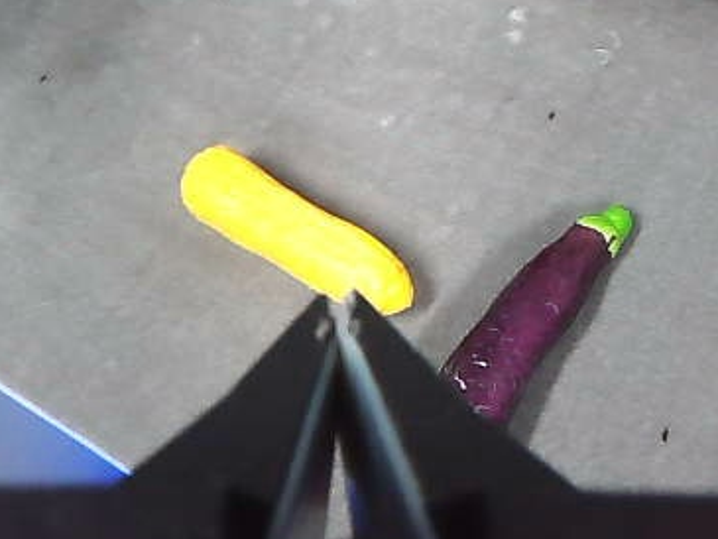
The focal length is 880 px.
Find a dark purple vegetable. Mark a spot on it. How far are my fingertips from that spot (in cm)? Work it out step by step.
Where the fingertips would meet: pixel (339, 315), depth ~ 13.4 cm
Dark purple vegetable: pixel (492, 364), depth ~ 36.2 cm
Ahead = object depth - fingertip depth = 36.2 - 13.4 = 22.8 cm
Right of the fingertips ~ 6.2 cm
Down from the fingertips ~ 6.4 cm
Total distance = sqrt(ahead**2 + right**2 + down**2) = sqrt(22.8**2 + 6.2**2 + 6.4**2) = 24.5 cm
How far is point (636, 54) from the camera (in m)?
0.468
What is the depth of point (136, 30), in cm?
53.7
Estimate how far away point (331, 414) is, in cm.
11.5
